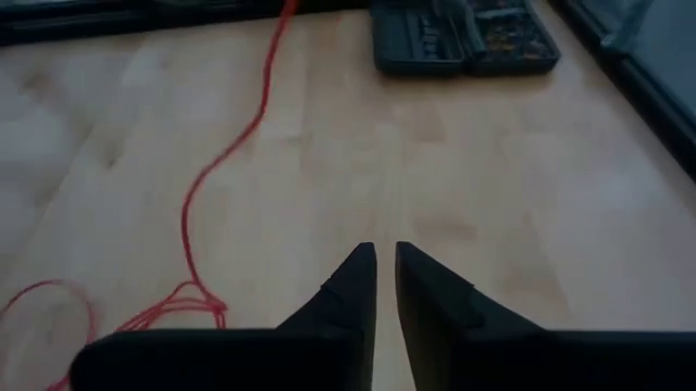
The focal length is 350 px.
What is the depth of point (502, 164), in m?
0.29
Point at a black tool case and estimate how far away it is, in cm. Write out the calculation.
Location: (438, 37)
Edges: (373, 38), (549, 38)
Size in the image = 549 − 373 = 176 px
True size ≈ 17.7 cm
Depth = focal length × true size / size in the image = 350 × 17.7 / 176 = 35.2 cm
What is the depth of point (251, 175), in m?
0.30
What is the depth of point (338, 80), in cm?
36.7
